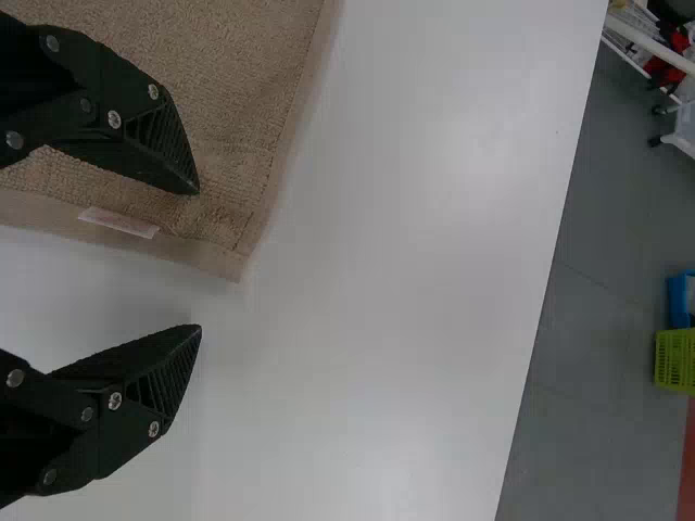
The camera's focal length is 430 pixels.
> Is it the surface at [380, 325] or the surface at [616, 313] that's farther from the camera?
That's the surface at [616, 313].
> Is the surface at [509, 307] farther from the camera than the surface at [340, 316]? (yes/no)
yes
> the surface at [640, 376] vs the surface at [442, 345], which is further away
It would be the surface at [640, 376].
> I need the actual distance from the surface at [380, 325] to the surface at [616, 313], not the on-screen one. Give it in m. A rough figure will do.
approx 1.54 m
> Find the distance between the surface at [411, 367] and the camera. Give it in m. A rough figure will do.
Looks like 0.24 m.
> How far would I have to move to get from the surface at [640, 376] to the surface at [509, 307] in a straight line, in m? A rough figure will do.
~1.57 m
